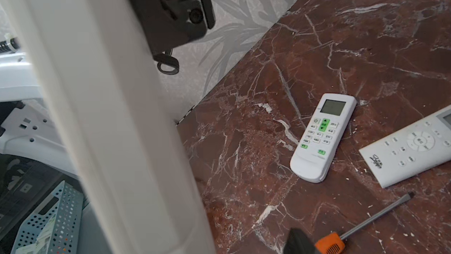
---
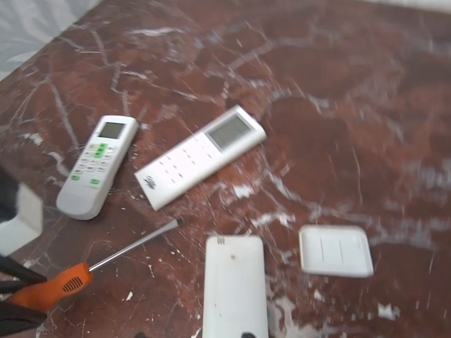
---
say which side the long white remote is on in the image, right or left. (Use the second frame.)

Left.

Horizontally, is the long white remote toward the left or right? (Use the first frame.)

Right.

